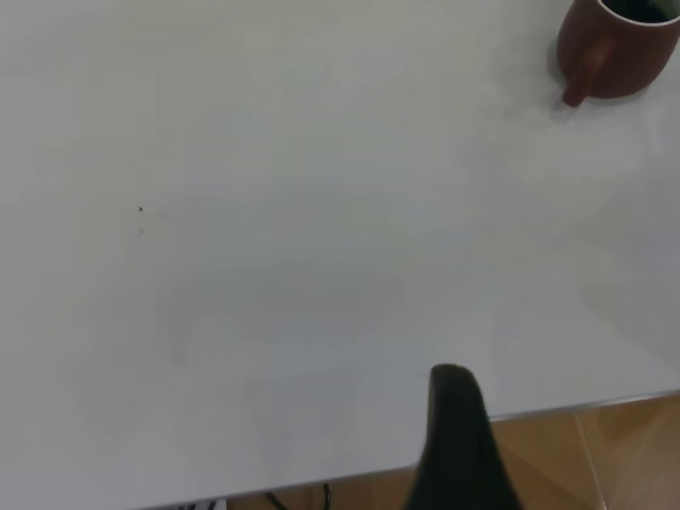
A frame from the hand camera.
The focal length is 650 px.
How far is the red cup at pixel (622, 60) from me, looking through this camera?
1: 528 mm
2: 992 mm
1
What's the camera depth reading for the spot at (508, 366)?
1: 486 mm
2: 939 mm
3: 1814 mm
1
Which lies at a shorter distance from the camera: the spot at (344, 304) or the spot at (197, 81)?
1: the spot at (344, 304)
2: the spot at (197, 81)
1
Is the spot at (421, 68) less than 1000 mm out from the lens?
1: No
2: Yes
2
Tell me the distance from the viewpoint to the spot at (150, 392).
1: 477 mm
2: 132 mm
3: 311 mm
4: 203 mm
1
